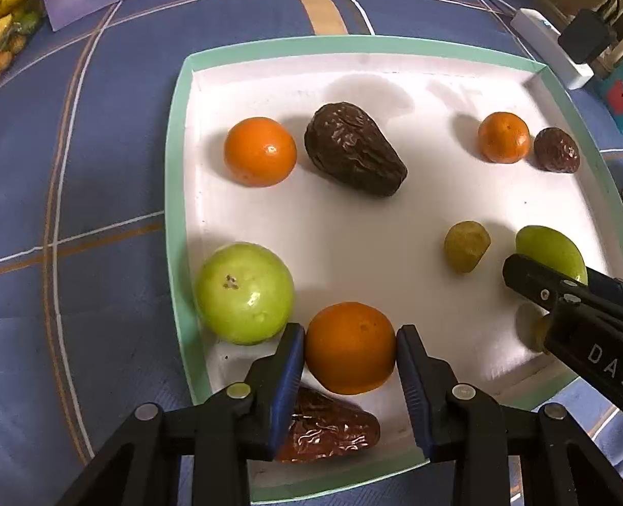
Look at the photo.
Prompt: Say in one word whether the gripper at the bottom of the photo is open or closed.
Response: Closed

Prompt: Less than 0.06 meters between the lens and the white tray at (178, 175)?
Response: nope

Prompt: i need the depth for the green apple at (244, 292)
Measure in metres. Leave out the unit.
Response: 0.099

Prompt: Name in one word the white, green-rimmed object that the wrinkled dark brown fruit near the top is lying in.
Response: Tray

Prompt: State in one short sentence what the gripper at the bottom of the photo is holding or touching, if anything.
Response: The gripper is holding an orange round fruit between its fingers.

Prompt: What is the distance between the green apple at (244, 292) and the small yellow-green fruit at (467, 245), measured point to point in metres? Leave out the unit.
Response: 0.104

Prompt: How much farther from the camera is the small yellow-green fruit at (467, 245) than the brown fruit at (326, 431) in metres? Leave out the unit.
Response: 0.028

